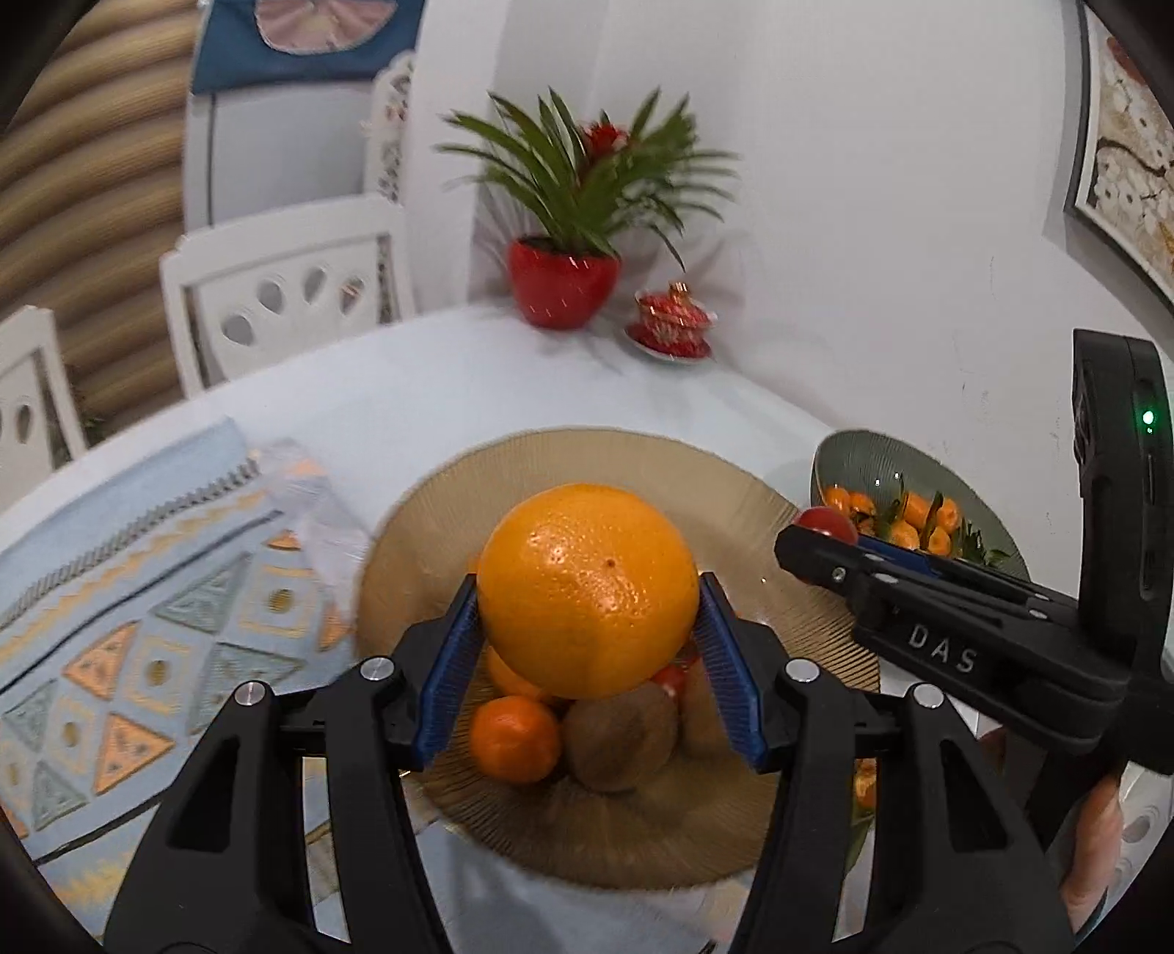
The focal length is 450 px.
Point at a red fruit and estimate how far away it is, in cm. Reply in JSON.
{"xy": [825, 521], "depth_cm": 16.6}
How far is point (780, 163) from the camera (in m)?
0.44
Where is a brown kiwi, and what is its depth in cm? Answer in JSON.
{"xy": [621, 742], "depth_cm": 17.1}
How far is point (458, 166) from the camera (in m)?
0.53
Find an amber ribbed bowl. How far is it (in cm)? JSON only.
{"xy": [456, 514], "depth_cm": 25.0}
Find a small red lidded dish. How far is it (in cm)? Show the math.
Location: (672, 326)
Edges: (638, 307), (707, 330)
Span in the image = sqrt((707 - 638)^2 + (330 - 307)^2) = 73 px
True span: about 9.2 cm
Distance from the camera = focal length * true span / span in the image = 450 * 9.2 / 73 = 56.7 cm
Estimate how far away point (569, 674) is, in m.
0.10
